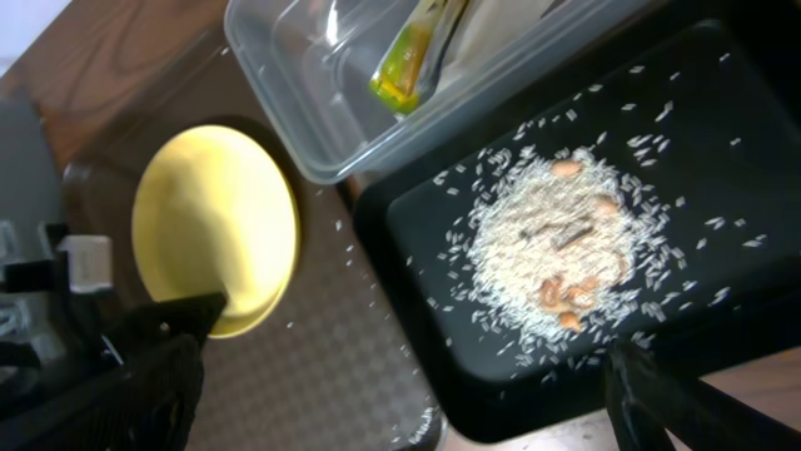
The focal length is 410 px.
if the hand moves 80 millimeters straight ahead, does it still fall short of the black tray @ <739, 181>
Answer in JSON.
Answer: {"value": true}
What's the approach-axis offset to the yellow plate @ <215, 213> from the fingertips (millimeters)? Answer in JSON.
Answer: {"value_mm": 270}
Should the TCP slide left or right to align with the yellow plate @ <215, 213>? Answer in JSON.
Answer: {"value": "left"}
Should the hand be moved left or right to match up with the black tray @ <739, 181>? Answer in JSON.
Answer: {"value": "right"}
